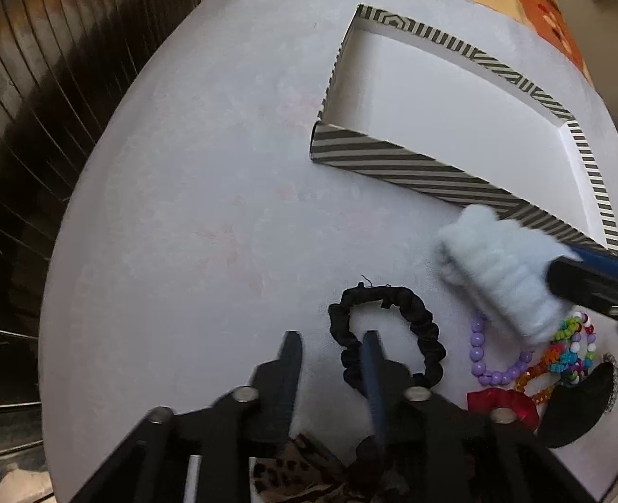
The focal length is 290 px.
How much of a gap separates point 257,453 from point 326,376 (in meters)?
0.079

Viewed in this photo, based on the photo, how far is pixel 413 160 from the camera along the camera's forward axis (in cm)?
15.5

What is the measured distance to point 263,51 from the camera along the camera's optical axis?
0.219 meters

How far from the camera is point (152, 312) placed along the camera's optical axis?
0.139 m

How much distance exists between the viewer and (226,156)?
17.5cm

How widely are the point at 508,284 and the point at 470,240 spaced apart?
0.028 meters

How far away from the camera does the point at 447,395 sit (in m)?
0.141

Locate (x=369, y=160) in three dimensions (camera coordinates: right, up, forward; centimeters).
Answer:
(3.6, 5.6, 16.7)

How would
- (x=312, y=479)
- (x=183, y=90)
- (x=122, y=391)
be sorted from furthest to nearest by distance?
1. (x=183, y=90)
2. (x=122, y=391)
3. (x=312, y=479)

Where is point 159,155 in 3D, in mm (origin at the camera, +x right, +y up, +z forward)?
(-103, 66, 170)

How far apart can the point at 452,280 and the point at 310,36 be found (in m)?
0.268

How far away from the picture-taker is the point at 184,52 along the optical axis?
21.0 centimetres

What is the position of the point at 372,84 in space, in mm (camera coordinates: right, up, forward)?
(52, 147, 218)

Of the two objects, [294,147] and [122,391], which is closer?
[122,391]

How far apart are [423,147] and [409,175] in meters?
0.051

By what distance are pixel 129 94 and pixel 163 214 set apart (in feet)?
0.455

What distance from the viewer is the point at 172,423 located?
0.215ft

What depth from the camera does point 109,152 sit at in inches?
6.58

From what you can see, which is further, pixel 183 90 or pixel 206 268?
pixel 183 90

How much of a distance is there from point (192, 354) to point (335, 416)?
0.082m

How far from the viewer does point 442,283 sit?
163 millimetres

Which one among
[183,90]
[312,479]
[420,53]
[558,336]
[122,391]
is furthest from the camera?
[420,53]
